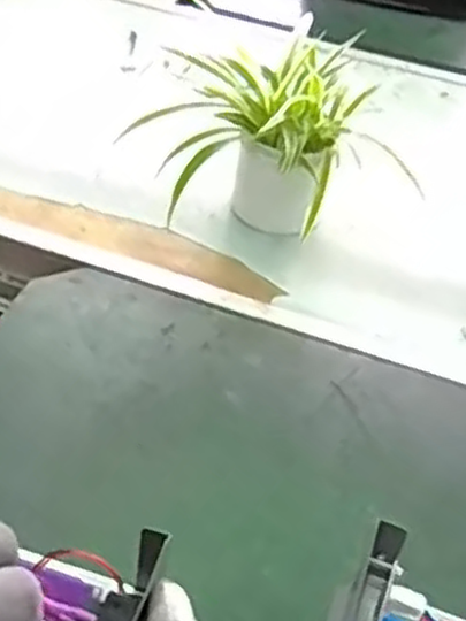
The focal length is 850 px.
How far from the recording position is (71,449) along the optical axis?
2.069 ft

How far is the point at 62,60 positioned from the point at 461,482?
0.742 meters

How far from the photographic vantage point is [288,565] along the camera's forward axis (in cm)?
59.1

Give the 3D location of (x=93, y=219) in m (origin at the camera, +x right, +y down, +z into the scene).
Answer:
(-0.138, -0.091, 0.835)

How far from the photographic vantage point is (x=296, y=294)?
79.0 centimetres

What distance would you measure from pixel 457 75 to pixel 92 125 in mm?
479

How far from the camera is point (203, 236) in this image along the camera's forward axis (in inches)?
33.27

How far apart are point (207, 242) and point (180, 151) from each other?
3.71 inches

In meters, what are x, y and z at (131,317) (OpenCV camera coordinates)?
(-0.089, 0.006, 0.741)

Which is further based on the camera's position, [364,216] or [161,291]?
[364,216]

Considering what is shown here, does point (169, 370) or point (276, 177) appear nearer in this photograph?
point (169, 370)

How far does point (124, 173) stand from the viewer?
83.2 centimetres

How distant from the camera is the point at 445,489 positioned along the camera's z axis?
2.136 ft

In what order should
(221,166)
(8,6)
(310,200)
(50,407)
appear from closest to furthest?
(50,407), (310,200), (221,166), (8,6)

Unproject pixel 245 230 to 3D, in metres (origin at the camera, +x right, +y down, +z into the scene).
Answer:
(0.012, -0.080, 0.849)

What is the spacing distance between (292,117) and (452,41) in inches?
21.07

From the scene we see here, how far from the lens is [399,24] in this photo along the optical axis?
120.1 cm

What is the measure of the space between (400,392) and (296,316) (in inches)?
4.58

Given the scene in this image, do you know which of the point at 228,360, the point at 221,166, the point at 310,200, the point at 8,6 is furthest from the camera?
the point at 8,6

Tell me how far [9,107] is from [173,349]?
0.485m

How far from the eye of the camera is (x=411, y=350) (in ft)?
2.458

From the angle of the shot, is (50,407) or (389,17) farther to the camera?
(389,17)

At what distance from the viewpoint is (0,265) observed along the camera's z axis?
826 millimetres
